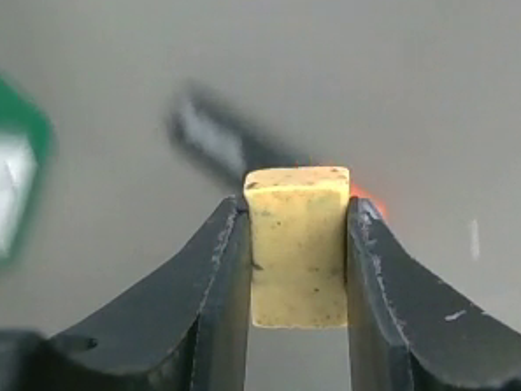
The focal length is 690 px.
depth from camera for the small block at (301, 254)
Around 5.6 inches.
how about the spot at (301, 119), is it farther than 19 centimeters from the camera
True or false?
True
